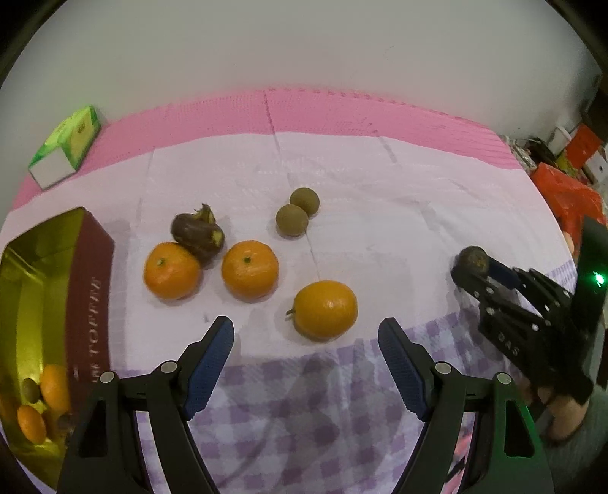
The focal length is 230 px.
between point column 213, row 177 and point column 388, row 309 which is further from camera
Point column 213, row 177 is more distant.
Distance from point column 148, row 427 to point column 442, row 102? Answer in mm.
Just about 674 mm.
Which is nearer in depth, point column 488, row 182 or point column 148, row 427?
Point column 148, row 427, I think.
